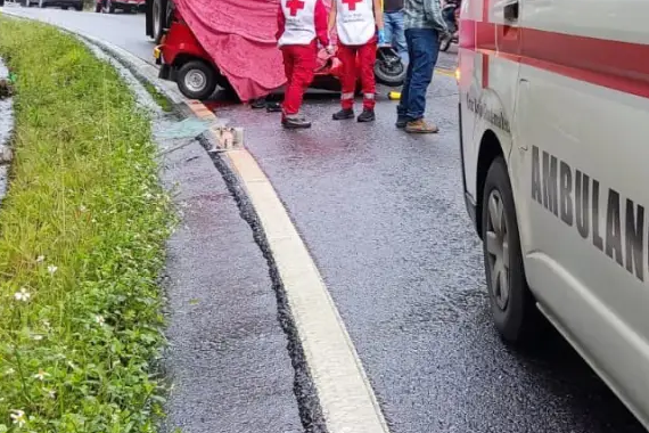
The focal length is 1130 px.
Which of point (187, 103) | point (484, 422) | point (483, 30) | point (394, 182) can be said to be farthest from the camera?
point (187, 103)

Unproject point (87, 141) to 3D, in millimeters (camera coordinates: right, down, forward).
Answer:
(-1822, -579, 8817)

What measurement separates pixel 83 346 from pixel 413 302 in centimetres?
155

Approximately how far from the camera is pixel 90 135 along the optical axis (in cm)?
909

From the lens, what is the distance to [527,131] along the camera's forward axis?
3717 mm

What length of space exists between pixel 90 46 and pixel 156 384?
50.1 feet

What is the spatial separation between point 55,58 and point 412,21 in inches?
293

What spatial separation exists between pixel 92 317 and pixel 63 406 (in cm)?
62

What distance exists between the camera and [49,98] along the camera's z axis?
1182cm

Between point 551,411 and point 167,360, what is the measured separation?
1494 millimetres

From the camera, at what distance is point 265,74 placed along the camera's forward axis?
1164cm

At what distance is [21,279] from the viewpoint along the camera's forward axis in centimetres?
540

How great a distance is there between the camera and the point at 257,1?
460 inches

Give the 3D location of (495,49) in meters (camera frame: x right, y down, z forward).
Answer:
(0.65, -0.63, 4.19)

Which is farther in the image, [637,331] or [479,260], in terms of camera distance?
[479,260]

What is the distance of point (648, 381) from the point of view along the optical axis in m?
2.73

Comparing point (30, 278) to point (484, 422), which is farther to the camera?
point (30, 278)

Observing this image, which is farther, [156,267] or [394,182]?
[394,182]

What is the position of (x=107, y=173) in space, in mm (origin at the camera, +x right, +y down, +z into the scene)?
(-1391, -279, 7373)

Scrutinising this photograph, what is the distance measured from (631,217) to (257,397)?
5.63 ft

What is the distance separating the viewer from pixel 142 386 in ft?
12.1

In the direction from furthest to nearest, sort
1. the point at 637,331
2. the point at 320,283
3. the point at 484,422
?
1. the point at 320,283
2. the point at 484,422
3. the point at 637,331

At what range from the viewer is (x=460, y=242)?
5956 mm
